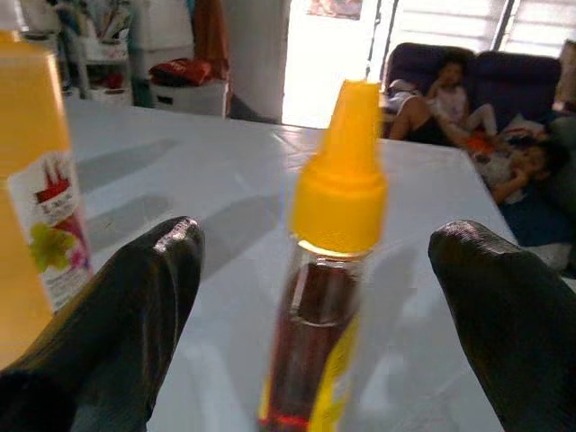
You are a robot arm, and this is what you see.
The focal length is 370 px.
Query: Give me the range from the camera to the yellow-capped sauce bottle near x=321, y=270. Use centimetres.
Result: The depth is 11.6 centimetres.
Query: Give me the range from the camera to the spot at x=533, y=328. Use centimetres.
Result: The depth is 6.4 centimetres.
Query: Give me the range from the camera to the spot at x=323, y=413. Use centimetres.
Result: The depth is 14.7 centimetres.
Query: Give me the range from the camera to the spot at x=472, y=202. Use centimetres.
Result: The depth is 44.8 centimetres.
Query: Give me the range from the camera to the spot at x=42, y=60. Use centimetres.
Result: The depth is 13.5 centimetres.
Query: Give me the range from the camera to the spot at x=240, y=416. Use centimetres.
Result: The depth is 17.8 centimetres.
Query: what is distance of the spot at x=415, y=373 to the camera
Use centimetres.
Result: Looks like 21.0 centimetres.
